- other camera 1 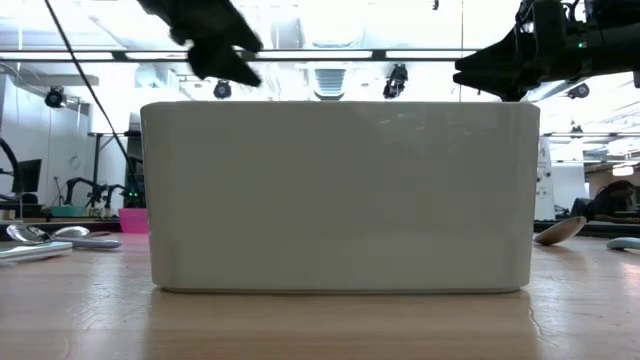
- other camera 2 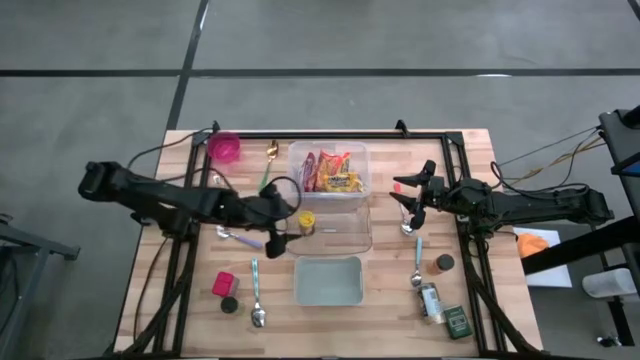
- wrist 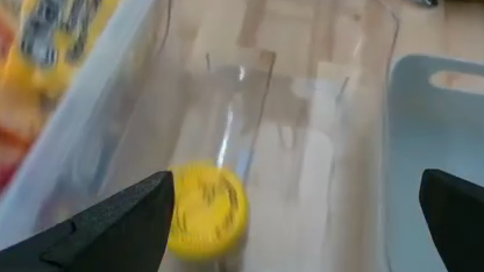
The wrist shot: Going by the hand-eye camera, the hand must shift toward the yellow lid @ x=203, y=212 down.
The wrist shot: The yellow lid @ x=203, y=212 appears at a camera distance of 187 millimeters.
